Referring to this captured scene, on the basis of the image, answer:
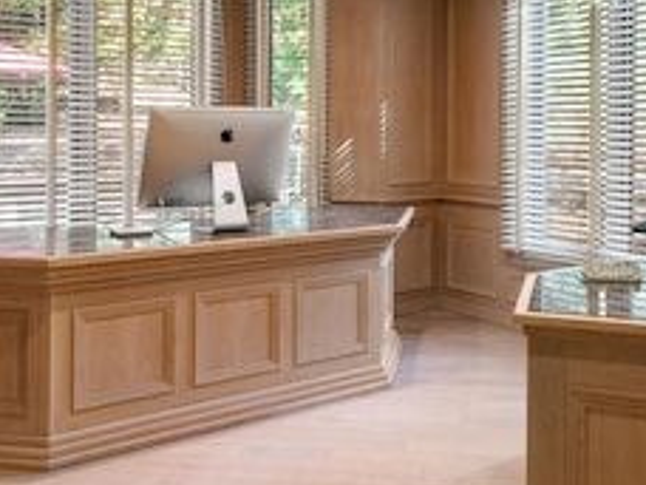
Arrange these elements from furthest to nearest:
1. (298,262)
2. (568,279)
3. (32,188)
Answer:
(32,188)
(298,262)
(568,279)

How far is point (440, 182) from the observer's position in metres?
6.21

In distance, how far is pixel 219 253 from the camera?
12.9ft

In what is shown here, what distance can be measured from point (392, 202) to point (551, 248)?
3.83 ft

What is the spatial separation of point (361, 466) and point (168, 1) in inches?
133

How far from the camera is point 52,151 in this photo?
5.36 m

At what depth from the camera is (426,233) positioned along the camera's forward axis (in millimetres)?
6250

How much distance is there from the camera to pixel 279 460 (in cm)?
368

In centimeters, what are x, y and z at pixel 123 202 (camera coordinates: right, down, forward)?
(-122, -27, 569)

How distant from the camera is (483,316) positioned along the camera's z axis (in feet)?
19.7

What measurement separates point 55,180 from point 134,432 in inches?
82.4

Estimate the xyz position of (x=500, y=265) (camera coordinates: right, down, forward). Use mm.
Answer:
(1168, 136, 5822)

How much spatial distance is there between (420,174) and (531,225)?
92cm

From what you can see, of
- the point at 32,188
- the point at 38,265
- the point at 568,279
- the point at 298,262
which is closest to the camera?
the point at 568,279

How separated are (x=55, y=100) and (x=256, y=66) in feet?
4.29

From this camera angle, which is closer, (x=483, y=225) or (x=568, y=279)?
(x=568, y=279)

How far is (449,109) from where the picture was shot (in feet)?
20.0

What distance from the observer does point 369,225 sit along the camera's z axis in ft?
14.3

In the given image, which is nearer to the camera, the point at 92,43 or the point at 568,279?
the point at 568,279

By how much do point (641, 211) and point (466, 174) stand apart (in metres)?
1.45

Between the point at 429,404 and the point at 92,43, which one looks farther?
the point at 92,43

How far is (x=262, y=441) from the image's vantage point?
390 centimetres

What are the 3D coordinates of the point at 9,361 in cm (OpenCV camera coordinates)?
(-118, 43, 363)
